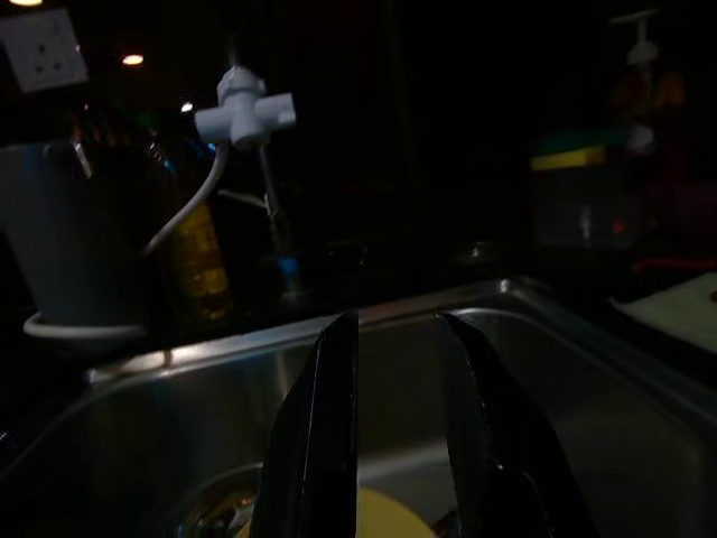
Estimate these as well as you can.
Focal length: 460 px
please estimate depth for the spot at (553, 177)
57.6 centimeters.
How far does the camera sit from the spot at (57, 327)?
48.2 centimeters.
Does the spot at (586, 240) appear deeper in the image than the spot at (75, 275)? Write 1 for yes and 0 for no.
1
Tell me how far into the scene the spot at (68, 183) sits, measured from the camera.
47.3 centimeters.
Please tell me the depth of the spot at (289, 263) as seen from the camera.
52.5 centimeters.
If I'm looking through this camera, how far away is the spot at (46, 251)?
48.2 centimeters.
In three-dimensional space, how far apart are the spot at (586, 240) and the spot at (57, 327)?
63.0 centimeters.
How far does the spot at (75, 275) sit from the spot at (68, 183)?
9.9 centimeters.
